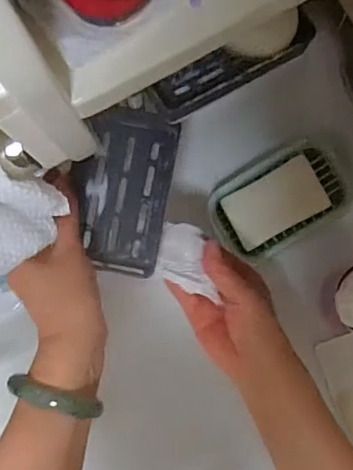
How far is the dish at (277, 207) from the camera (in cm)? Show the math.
Opposite edges: (216, 231), (332, 160)
True span ≈ 13.7 cm
Span in pixels = sqrt((332 - 216)^2 + (231 - 160)^2) = 136 px
Focal length ≈ 520 px
Depth = focal length * true span / span in pixels = 520 * 13.7 / 136 = 52.4 cm
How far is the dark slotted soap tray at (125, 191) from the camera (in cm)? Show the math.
Opposite edges: (133, 109), (104, 270)
True span ≈ 13.1 cm
Span in pixels = sqrt((133 - 104)^2 + (270 - 109)^2) = 164 px
Depth = focal length * true span / span in pixels = 520 * 13.1 / 164 = 41.5 cm
